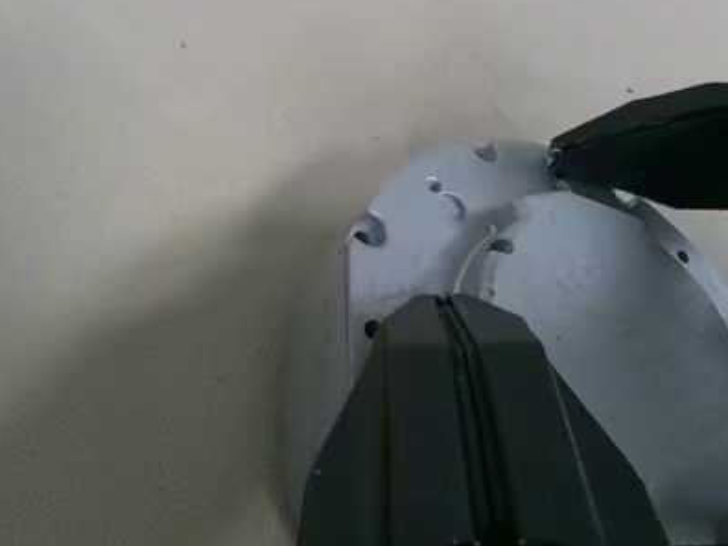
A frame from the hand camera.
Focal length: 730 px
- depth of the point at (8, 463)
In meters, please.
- Looks like 0.101 m.
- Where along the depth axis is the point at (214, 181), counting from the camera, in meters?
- Its depth is about 0.141 m.
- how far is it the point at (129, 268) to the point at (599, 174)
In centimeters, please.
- ~9.0 cm
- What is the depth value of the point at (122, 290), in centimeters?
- Somewhere near 12.1 cm.
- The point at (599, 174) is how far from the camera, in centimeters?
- Maybe 13.9 cm.
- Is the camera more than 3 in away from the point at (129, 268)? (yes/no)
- Yes.
